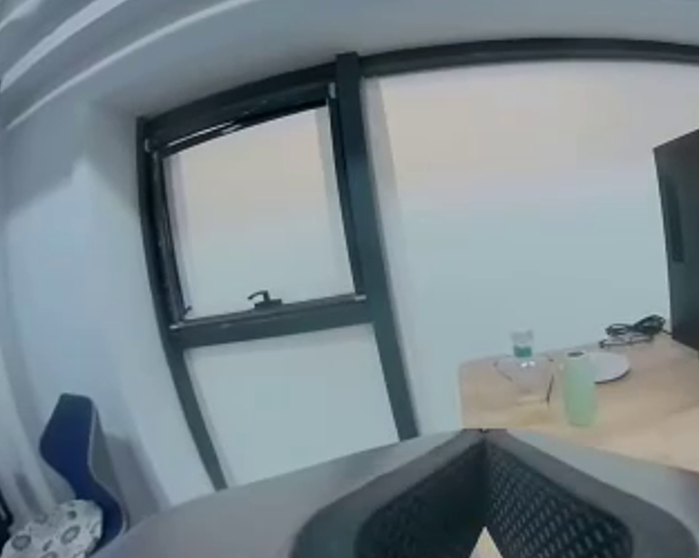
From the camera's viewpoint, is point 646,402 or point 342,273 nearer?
point 646,402

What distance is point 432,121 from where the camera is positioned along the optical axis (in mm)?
1094

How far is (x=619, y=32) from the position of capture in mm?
778

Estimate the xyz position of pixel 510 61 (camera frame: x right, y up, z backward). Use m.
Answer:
(0.525, 0.803, -0.986)

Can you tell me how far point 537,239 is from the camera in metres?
1.019

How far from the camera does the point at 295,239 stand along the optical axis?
1.254 metres

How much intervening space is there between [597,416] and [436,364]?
0.739m

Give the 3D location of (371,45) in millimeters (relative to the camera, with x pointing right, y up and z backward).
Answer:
(27, 789, -1030)

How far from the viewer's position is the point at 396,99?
3.689ft

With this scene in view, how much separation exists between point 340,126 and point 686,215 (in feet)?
3.421

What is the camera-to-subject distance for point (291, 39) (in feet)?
3.200

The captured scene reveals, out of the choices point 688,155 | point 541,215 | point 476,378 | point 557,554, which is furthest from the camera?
point 541,215

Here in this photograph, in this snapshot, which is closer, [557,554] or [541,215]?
[557,554]

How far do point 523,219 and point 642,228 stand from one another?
18.52 inches

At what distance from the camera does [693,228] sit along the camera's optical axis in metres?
0.412

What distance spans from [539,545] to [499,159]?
1.174 meters

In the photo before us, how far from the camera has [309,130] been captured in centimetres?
118.6

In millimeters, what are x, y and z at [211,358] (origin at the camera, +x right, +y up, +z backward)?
(-555, -307, -1378)

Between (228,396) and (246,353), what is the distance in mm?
217

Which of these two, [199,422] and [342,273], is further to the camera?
[199,422]

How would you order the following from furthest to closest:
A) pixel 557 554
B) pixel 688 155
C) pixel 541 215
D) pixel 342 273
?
pixel 342 273 > pixel 541 215 > pixel 688 155 > pixel 557 554

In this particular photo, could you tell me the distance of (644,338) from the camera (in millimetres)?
628

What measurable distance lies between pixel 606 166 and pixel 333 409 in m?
1.357
